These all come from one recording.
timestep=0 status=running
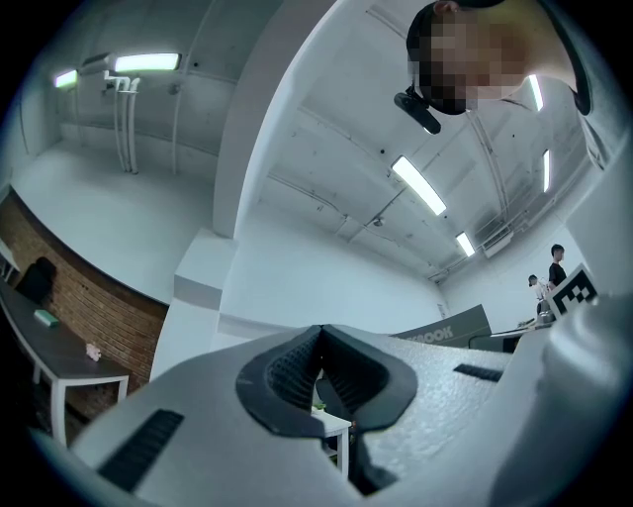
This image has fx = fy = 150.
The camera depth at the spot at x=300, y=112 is 135 centimeters.
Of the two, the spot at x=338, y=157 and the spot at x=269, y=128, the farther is the spot at x=338, y=157.
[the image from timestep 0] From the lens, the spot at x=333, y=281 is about 201 centimeters away.
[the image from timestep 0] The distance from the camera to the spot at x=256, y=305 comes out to 131 centimeters.
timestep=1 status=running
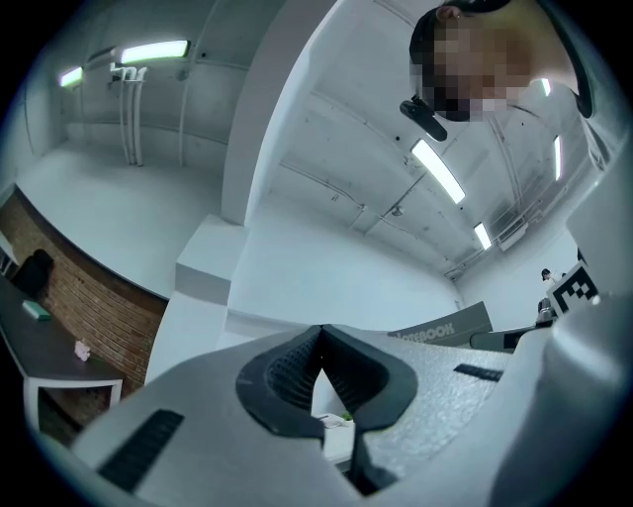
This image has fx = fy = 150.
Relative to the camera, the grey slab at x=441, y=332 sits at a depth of 19 centimeters.
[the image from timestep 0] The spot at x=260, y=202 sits 216 centimeters from the camera.
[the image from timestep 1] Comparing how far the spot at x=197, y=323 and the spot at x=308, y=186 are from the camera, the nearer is the spot at x=197, y=323.
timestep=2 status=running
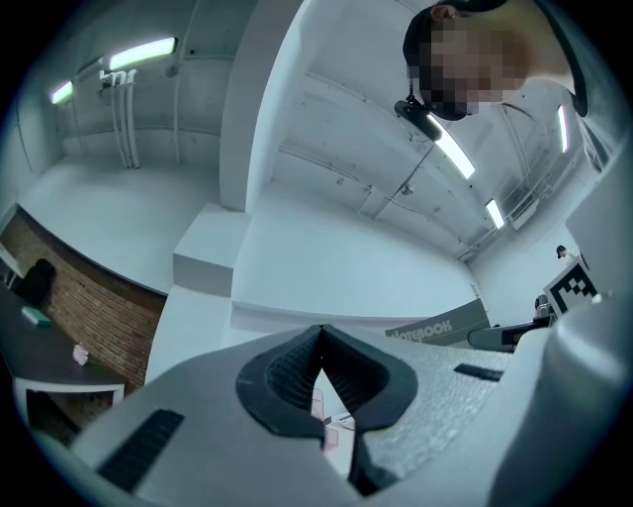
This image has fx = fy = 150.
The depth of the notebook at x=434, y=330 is 20 centimeters.
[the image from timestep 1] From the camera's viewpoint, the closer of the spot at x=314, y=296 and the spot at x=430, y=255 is the spot at x=314, y=296.
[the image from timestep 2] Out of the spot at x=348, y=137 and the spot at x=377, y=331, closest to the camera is the spot at x=377, y=331.
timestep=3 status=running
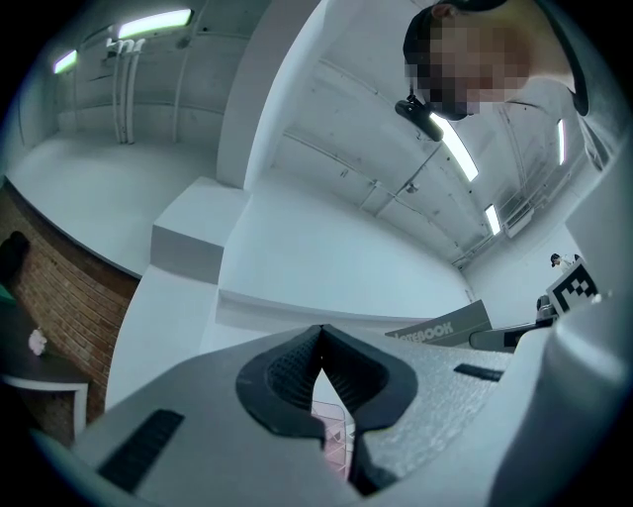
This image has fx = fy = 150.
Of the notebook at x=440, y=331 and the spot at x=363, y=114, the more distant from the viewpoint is the spot at x=363, y=114.
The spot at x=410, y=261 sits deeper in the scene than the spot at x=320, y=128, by 42 centimeters.
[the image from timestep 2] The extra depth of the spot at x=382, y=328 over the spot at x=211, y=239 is 48 centimeters.
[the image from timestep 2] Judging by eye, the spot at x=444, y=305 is 180 centimeters from the camera.
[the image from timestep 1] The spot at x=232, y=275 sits 95 centimeters from the camera.
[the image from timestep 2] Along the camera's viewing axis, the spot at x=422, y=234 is 270 centimeters out.
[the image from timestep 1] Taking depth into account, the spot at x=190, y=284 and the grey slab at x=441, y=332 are 127 centimeters apart.
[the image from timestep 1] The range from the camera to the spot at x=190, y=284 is 84 centimeters.
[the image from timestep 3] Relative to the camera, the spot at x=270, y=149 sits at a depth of 133 centimeters.
